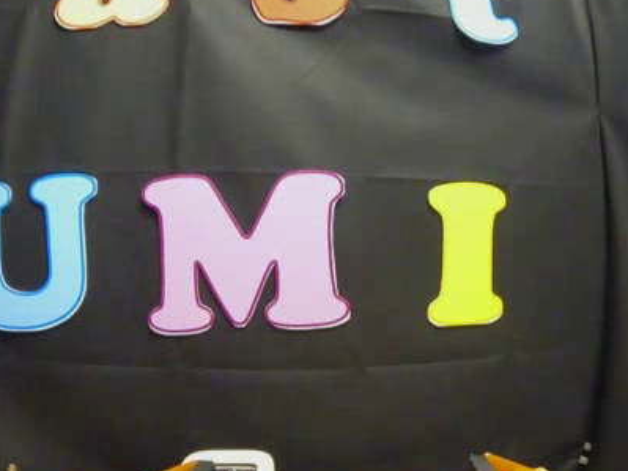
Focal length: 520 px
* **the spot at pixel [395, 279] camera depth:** 95.8cm
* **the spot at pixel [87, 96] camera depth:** 90.9cm
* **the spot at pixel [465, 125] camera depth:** 100.4cm
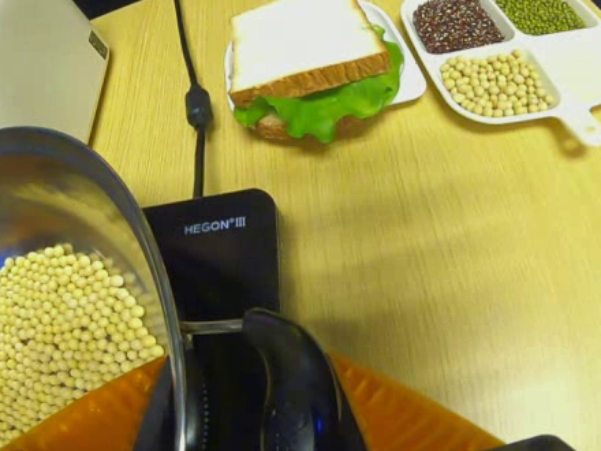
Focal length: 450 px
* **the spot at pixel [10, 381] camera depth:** 18.4cm
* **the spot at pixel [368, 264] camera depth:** 24.0cm
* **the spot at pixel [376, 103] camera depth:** 24.7cm
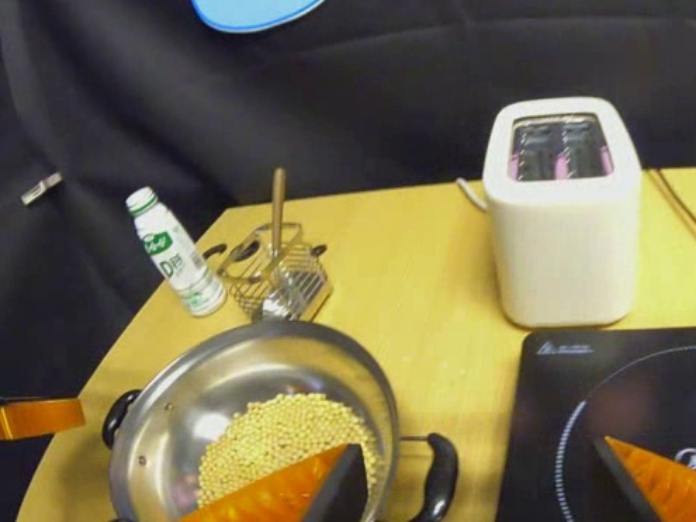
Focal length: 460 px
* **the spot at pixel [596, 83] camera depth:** 59.2cm
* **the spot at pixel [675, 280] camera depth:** 38.0cm
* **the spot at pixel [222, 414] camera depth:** 42.4cm
